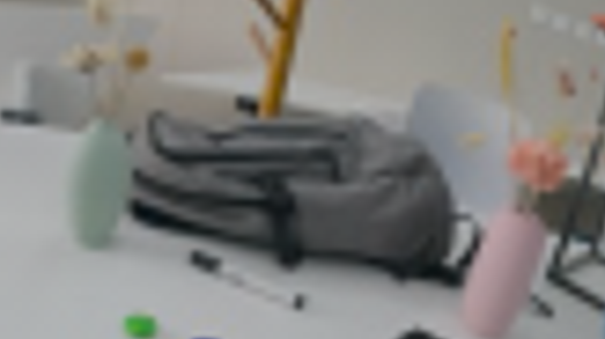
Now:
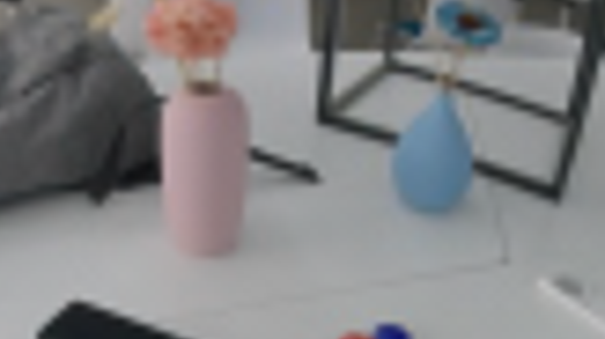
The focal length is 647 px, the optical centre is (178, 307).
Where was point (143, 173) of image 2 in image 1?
[437, 272]
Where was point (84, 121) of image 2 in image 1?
[412, 214]
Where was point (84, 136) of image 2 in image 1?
[408, 225]
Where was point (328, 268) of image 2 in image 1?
out of view
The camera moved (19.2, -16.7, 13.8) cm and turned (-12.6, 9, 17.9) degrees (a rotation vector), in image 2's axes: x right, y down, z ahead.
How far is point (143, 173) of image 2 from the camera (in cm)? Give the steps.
Match in image 1: (437, 272)
Lens distortion: too large to triangulate
Depth by eye ≈ 69.5 cm
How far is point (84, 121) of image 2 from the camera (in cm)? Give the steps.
Match in image 1: (412, 214)
Lens distortion: too large to triangulate
Depth by eye ≈ 61.7 cm
